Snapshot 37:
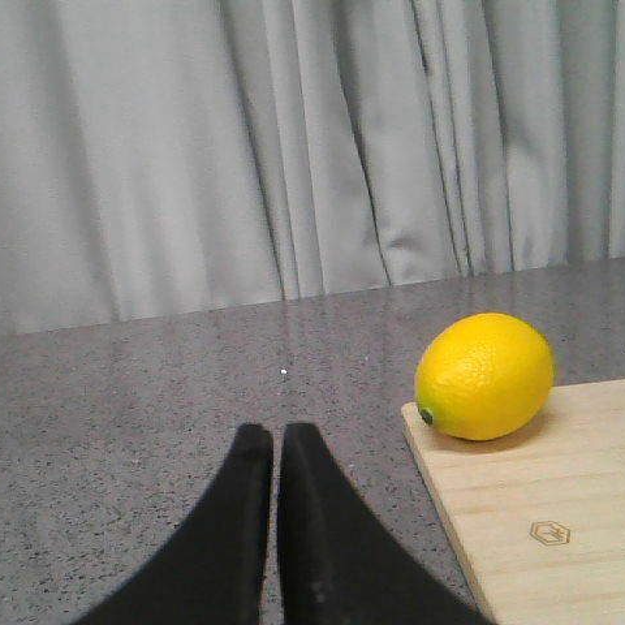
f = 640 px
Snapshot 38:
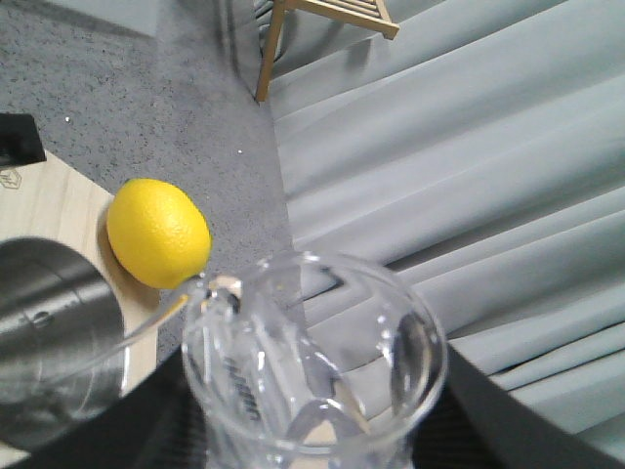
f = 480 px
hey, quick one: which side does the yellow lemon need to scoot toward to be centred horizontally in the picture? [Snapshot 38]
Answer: right
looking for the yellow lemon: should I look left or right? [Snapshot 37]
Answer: right
